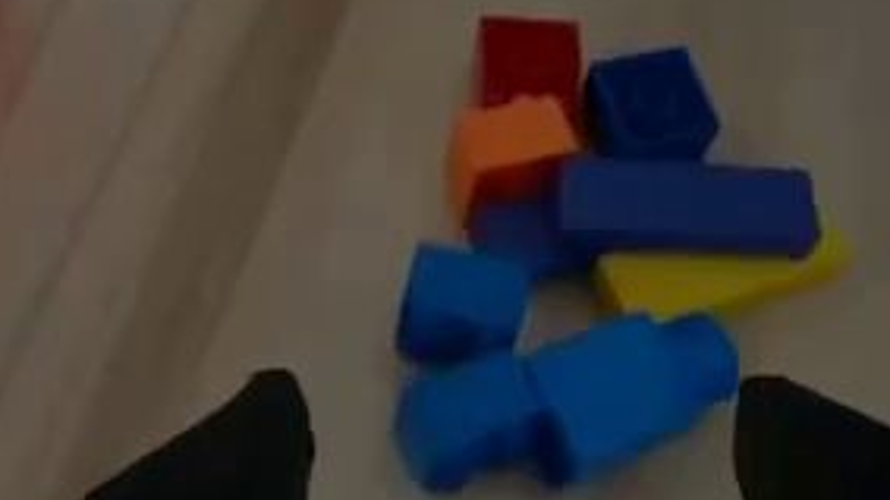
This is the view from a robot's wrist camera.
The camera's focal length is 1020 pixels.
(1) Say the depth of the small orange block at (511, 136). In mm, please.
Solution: 294
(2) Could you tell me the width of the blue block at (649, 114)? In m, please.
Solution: 0.039
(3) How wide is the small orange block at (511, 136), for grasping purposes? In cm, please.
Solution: 3.6
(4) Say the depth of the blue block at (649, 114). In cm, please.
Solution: 31.3
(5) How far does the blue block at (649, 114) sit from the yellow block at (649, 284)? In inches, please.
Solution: 2.1
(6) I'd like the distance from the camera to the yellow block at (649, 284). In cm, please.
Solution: 29.5
